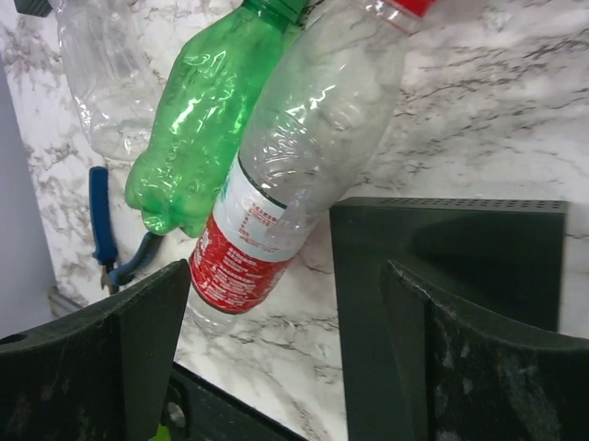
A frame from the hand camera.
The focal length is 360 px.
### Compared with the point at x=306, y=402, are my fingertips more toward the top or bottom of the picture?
The fingertips are nearer the top of the picture than the point at x=306, y=402.

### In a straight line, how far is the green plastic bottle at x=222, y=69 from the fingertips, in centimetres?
Around 10.6 cm, I'd say.

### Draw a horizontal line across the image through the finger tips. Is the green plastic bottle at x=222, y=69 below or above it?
In the image, the green plastic bottle at x=222, y=69 is above the finger tips.

